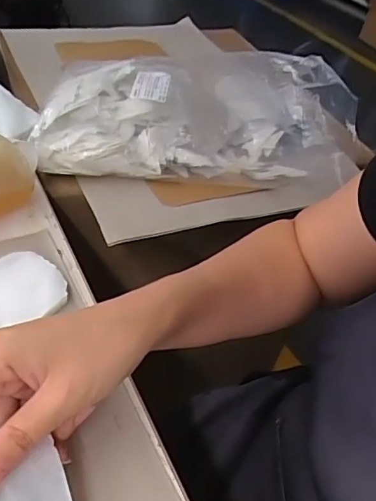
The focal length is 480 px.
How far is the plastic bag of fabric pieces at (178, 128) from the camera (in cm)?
57.9
